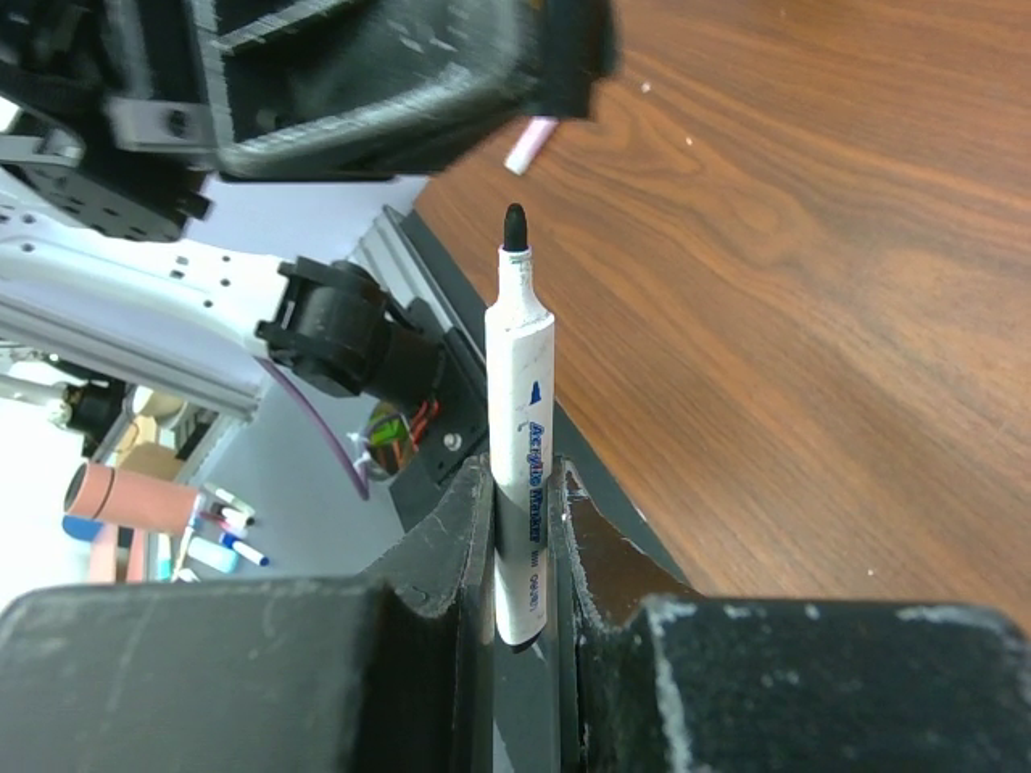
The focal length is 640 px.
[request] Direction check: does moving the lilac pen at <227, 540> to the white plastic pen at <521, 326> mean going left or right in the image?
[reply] Right.
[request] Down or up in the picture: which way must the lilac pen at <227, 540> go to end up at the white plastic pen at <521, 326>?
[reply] Up.
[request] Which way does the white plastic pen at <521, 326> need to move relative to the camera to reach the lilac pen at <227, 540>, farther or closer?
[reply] Farther.
